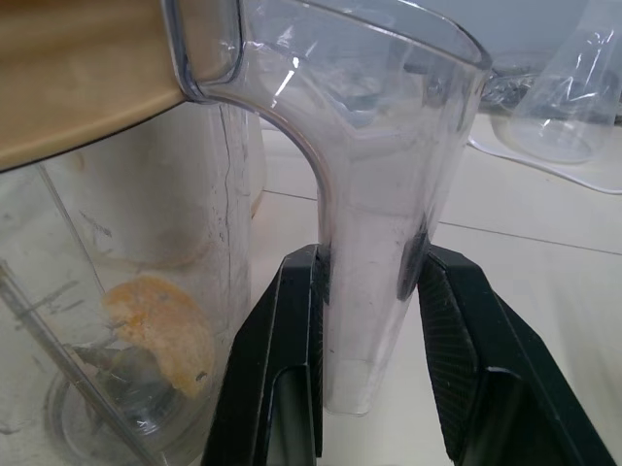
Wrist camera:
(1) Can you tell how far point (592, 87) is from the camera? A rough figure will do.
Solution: Point (592, 87) sits 407 mm from the camera.
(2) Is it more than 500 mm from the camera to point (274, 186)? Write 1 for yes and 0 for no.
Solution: 0
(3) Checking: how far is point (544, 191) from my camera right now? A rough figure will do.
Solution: In camera coordinates, point (544, 191) has a depth of 352 mm.
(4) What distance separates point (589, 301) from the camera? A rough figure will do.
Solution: The camera is separated from point (589, 301) by 251 mm.
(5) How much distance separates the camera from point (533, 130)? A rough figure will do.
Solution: The range from the camera to point (533, 130) is 424 mm.
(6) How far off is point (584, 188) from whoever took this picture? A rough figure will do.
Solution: The camera depth at point (584, 188) is 360 mm.
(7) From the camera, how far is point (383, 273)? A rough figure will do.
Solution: The camera sees point (383, 273) at a depth of 86 mm.
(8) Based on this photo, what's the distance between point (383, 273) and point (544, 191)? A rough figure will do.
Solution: The distance of point (383, 273) from point (544, 191) is about 337 mm.
